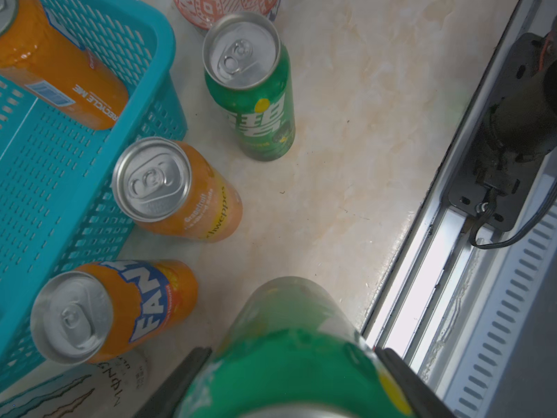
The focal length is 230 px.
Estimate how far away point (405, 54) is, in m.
0.27
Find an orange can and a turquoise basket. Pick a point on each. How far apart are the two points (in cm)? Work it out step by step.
Orange can: pixel (104, 305), depth ≈ 14.4 cm
Turquoise basket: pixel (34, 219), depth ≈ 27.0 cm
Offset in the image plane ≈ 18.6 cm
Depth offset = 27.0 − 14.4 = 12.6 cm
Total distance = √(offset in the image plane² + depth offset²) = √(18.6² + 12.6²) = 22.5 cm
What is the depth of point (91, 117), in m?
0.25
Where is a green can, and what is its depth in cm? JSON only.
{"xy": [246, 55], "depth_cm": 15.7}
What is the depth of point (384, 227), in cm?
25.0
